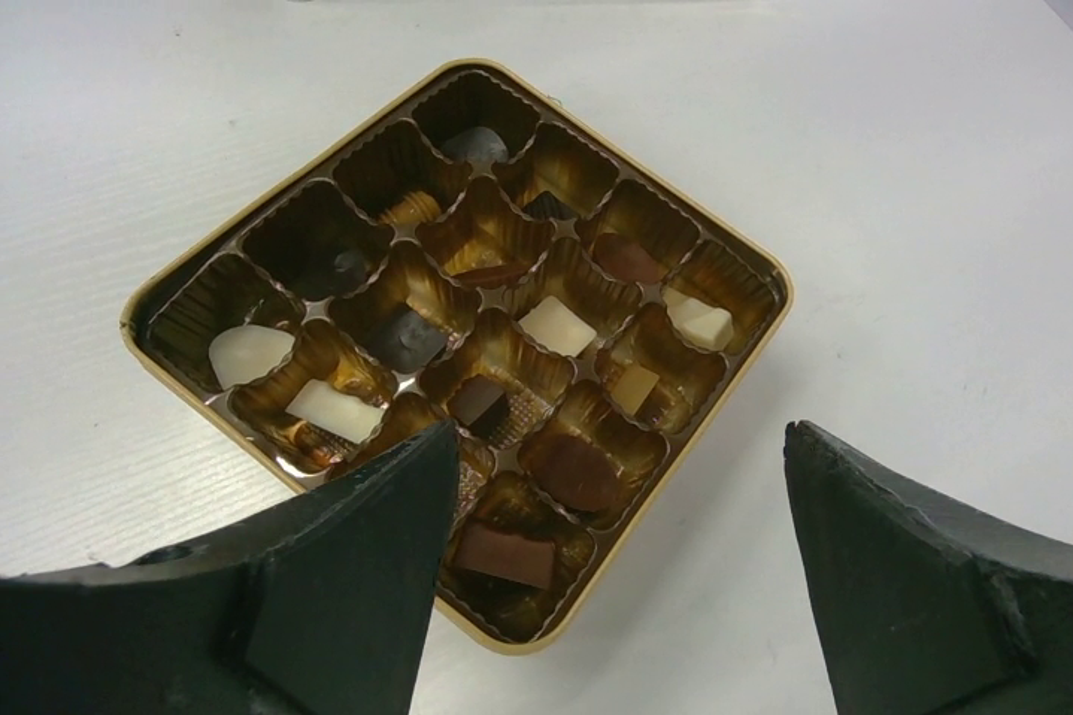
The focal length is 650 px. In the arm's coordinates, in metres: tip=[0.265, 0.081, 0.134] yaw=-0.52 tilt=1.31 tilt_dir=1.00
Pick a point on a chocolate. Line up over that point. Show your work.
Chocolate: pixel (505, 556)
Where the gripper would land: (572, 507)
Gap right in the image ≈ -0.023 m
Gap up in the image ≈ -0.017 m
Image right, in the arm's axes = (cos(yaw), sin(yaw)) = (cos(-0.52), sin(-0.52)) = (0.868, -0.497)
Image up, in the arm's axes = (-sin(yaw), cos(yaw)) = (0.497, 0.868)
Move = gap right × image right + gap up × image up = -0.023 × (0.868, -0.497) + (-0.017) × (0.497, 0.868) = (-0.028, -0.003) m
New position = tip + move = (0.265, 0.081) + (-0.028, -0.003) = (0.237, 0.078) m
Distance to move = √((-0.028)² + (-0.003)²) = 0.028 m
Already lined up (within 0.02 m)? 0.028 ≥ 0.02, so no
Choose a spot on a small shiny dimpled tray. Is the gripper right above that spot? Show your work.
Small shiny dimpled tray: pixel (417, 261)
Where the gripper would land: (572, 507)
Gap right in the image ≈ -0.064 m
Gap up in the image ≈ 0.087 m
Image right, in the arm's axes = (cos(yaw), sin(yaw)) = (cos(-0.52), sin(-0.52)) = (0.868, -0.497)
Image up, in the arm's axes = (-sin(yaw), cos(yaw)) = (0.497, 0.868)
Move = gap right × image right + gap up × image up = -0.064 × (0.868, -0.497) + 0.087 × (0.497, 0.868) = (-0.012, 0.107) m
New position = tip + move = (0.265, 0.081) + (-0.012, 0.107) = (0.253, 0.188) m
Distance to move = √((-0.012)² + 0.107²) = 0.108 m
Lined up (within 0.02 m)? 0.108 ≥ 0.02, so no
